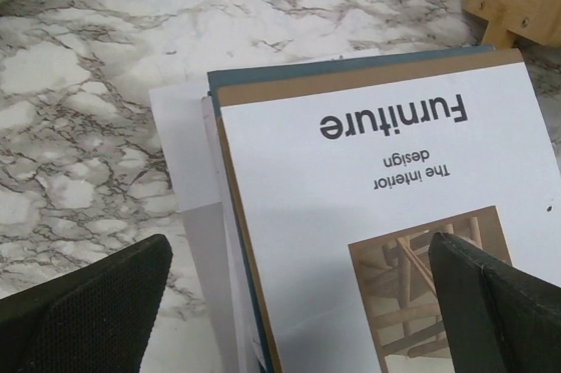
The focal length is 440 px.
How far do I shift left or right to line up with the top book at pixel [380, 155]? In mm, please. Number only. Count right as positive. +34
What is the projected distance from the fingertips to the top book at pixel [380, 155] along the approach direction? In mm, please. Number only. 52
